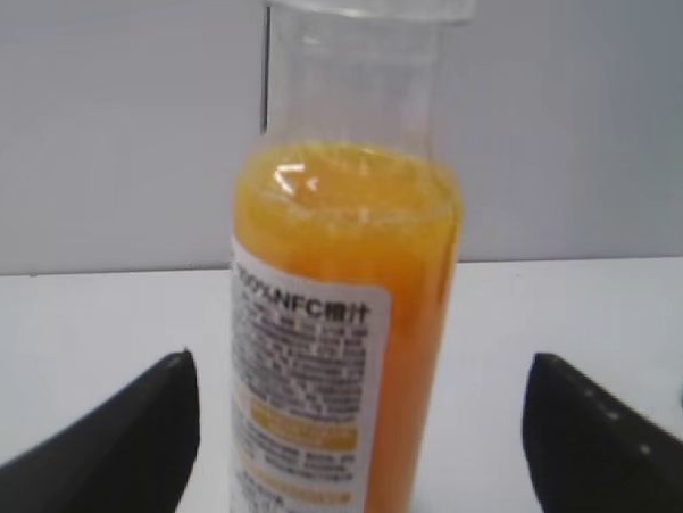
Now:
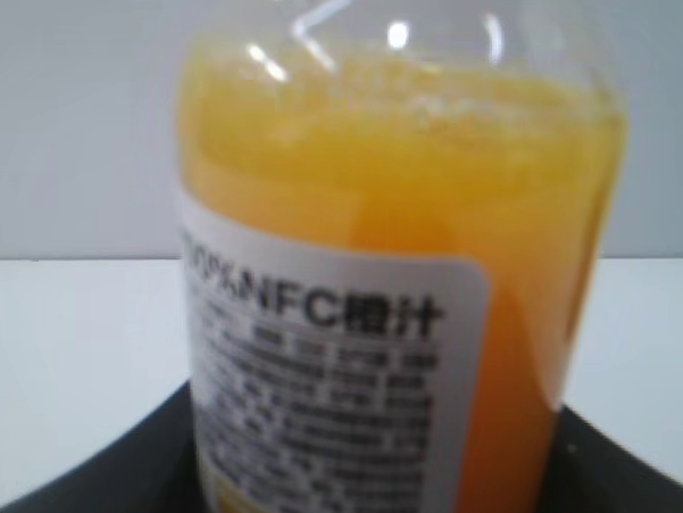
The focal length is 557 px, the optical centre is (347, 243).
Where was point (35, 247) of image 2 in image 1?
[38, 266]
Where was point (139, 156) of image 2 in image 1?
[128, 186]
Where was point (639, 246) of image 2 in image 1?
[569, 249]
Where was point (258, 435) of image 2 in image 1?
on the gripper
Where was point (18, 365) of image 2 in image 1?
[35, 372]
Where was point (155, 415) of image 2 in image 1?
on the gripper
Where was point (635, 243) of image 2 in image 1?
[566, 248]
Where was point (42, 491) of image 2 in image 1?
on the gripper
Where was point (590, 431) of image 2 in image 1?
on the gripper
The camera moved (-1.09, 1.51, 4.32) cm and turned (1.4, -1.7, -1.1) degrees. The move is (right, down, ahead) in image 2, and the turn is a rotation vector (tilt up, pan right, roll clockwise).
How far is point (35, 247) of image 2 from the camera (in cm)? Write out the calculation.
Same point in image 1: (38, 266)
Lens distortion: small
With the camera's turn undone = (38, 266) rotated by (-1.4, 1.7, 1.1) degrees = (58, 273)
Parallax in y = 273 - 247 = 26 px
Pixels from centre = 273 - 243 = 30 px
Depth = (focal length * move down - pixels from centre * move ahead) / parallax = (557 * 1.51 - 30 * 4.32) / 26 = (841.07 - 129.6) / 26 = 711.47 / 26 = 27.4 cm
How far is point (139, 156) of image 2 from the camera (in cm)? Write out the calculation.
Same point in image 1: (128, 186)
Lens distortion: small
With the camera's turn undone = (128, 186) rotated by (-1.4, 1.7, 1.1) degrees = (148, 196)
Parallax in y = 196 - 156 = 40 px
Pixels from centre = 196 - 243 = -47 px
Depth = (focal length * move down - pixels from centre * move ahead) / parallax = (557 * 1.51 - (-47) * 4.32) / 40 = (841.07 - (-203.04)) / 40 = 1044.11 / 40 = 26.1 cm
